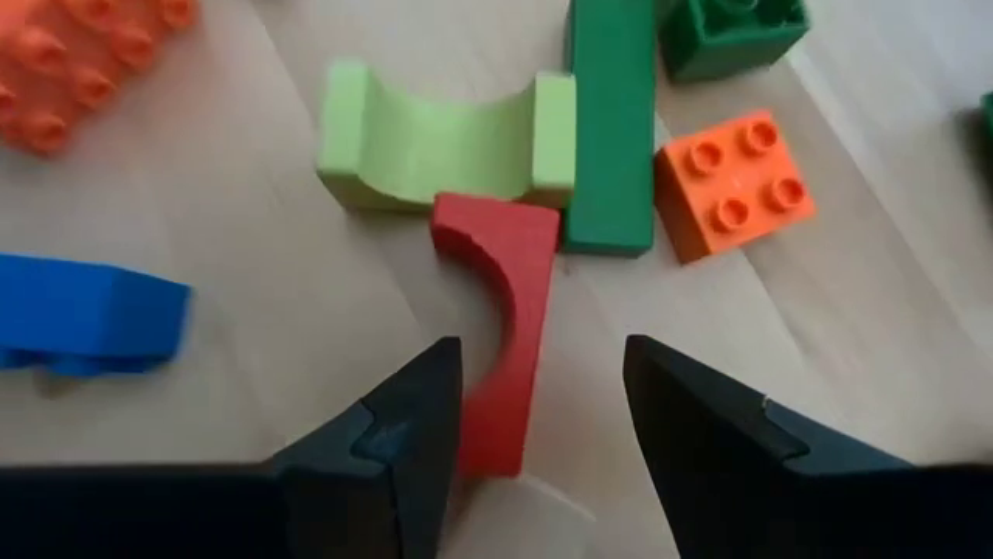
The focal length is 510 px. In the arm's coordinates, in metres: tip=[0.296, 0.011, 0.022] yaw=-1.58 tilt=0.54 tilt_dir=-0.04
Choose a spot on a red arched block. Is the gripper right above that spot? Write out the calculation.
Red arched block: at (505, 350)
Spot straight below the gripper: (546, 367)
Offset right in the picture ≈ -0.009 m
Offset up in the picture ≈ 0.004 m
Picture right, in the arm's axes = (cos(yaw), sin(yaw)) = (cos(-1.58), sin(-1.58)) = (-0.009, -1.000)
Picture up, in the arm's axes = (-sin(yaw), cos(yaw)) = (1.000, -0.009)
Move = offset right * picture right + offset up * picture up = -0.009 * (-0.009, -1.000) + 0.004 * (1.000, -0.009) = (0.004, 0.009) m
Target = tip + move = (0.296, 0.011) + (0.004, 0.009) = (0.300, 0.020) m
Length of the move = sqrt(0.004^2 + 0.009^2) = 0.010 m
Lined up (within 0.02 m)? 0.010 < 0.02, so yes
